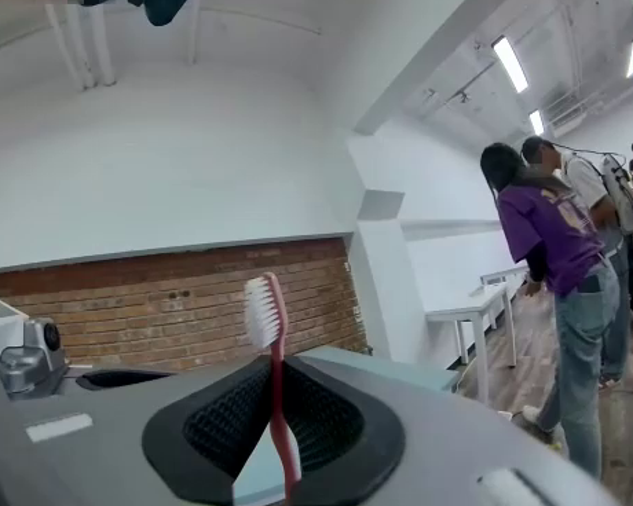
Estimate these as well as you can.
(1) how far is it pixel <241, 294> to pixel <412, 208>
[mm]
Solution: ~1580 mm.
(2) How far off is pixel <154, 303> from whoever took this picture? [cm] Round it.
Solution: ~83 cm.
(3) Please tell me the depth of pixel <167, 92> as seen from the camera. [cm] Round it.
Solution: ~102 cm.
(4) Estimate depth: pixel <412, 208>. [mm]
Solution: ~1793 mm.
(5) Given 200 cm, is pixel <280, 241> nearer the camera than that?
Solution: Yep.
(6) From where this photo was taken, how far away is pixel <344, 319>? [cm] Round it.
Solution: ~131 cm.
